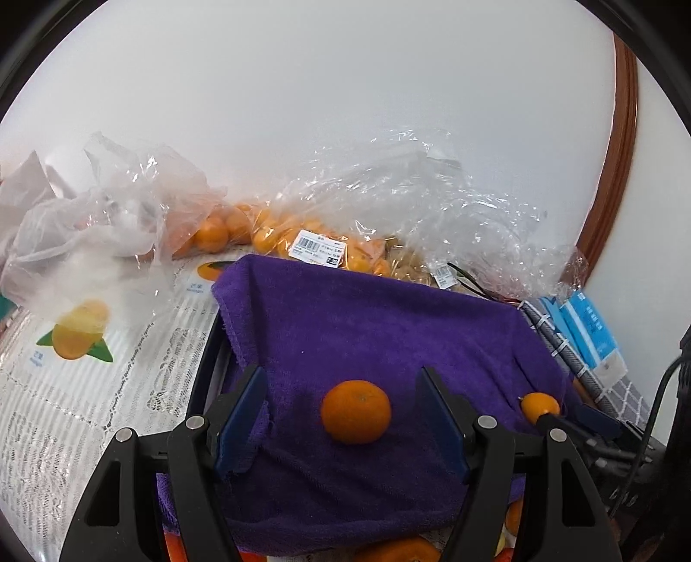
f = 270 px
Query: Is the point at (153,446) nearer to the point the photo was taken from than the point at (559,320)? Return a boolean.
Result: true
Query: What's the z-distance of the purple towel at (388,329) from the camera? A rough figure will do. Spell it out.
Result: twenty-four centimetres
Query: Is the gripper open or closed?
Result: Open
Query: how far between the point at (537,358) and the purple towel at (388,329)
A rough figure will do. Spell it out.
Result: eighteen centimetres
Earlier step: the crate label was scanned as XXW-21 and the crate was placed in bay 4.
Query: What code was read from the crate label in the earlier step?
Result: XXW-21
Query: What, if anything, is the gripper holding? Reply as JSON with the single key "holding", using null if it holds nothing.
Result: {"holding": null}
Query: How far off is the point at (297,420) from whoever took this picture? A rough figure will do. Spell it out.
Result: fifteen centimetres
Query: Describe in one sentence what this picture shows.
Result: A black two-fingered gripper is positioned over a purple cloth with an orange fruit on it, with plastic bags of orange fruit behind it against a white wall.
